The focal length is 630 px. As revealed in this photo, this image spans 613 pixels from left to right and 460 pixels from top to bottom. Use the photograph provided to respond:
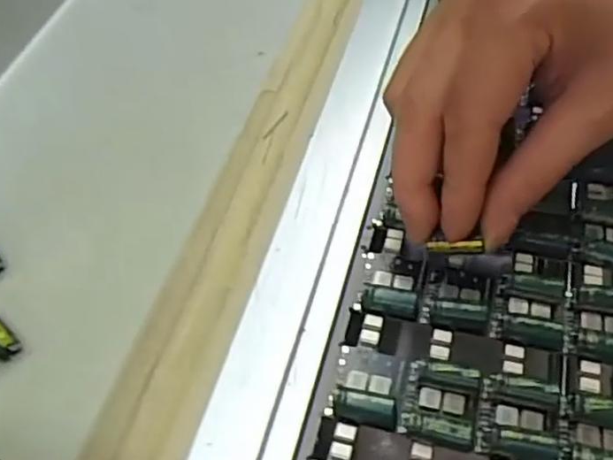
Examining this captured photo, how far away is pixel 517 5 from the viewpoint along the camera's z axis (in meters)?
0.193

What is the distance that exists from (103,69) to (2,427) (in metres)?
0.175

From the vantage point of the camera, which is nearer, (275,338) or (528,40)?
(528,40)

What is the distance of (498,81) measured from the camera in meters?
0.201

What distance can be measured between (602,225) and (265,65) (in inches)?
6.88

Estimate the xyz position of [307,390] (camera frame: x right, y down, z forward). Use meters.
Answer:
(0.000, 0.056, 0.220)

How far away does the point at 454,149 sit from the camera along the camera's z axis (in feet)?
0.699

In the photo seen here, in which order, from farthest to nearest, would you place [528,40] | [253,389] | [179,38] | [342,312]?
1. [179,38]
2. [342,312]
3. [253,389]
4. [528,40]

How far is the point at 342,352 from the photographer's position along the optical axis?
0.760 ft

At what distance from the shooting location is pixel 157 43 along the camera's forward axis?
326mm

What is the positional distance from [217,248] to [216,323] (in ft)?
0.111

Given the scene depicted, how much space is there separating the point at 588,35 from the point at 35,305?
21.7 centimetres

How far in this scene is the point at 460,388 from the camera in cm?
21.4

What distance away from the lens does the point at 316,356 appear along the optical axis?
0.227m

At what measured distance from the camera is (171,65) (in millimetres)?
321

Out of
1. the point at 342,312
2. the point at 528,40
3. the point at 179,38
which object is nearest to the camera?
the point at 528,40

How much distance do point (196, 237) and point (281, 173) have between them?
0.046m

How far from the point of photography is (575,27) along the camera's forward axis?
0.196 meters

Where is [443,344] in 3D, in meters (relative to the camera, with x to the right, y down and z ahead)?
(0.050, 0.042, 0.228)

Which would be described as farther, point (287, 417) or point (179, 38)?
point (179, 38)

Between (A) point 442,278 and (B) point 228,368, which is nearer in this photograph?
(B) point 228,368

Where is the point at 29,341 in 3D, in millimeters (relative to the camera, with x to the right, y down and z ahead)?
(-101, 41, 232)

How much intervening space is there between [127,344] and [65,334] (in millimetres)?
24
